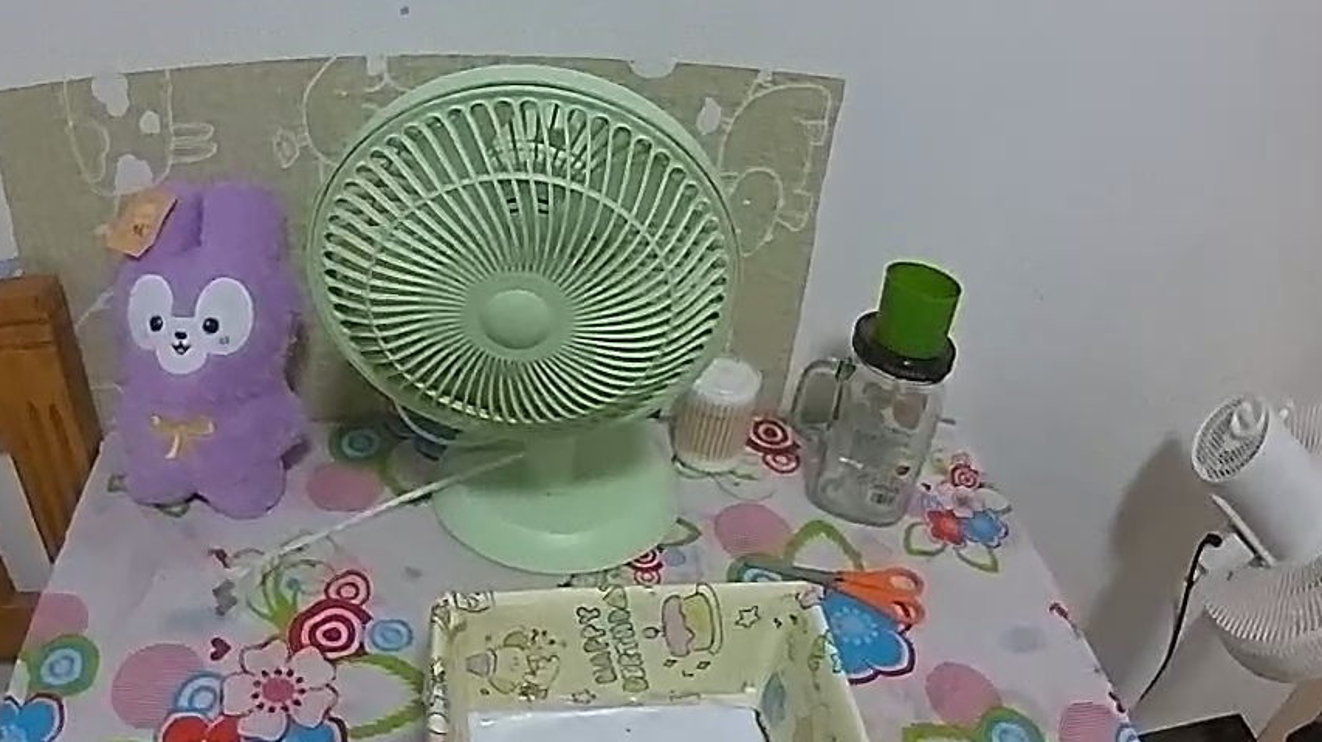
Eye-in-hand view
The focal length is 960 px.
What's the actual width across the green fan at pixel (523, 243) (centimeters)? About 21.4 cm across.
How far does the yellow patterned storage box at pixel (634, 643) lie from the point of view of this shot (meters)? Roughly 0.488 m from the viewpoint.
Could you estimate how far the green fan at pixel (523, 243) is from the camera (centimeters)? It's 42.2 cm away.
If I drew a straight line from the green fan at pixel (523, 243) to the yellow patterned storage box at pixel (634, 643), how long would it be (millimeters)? It's about 210 mm.
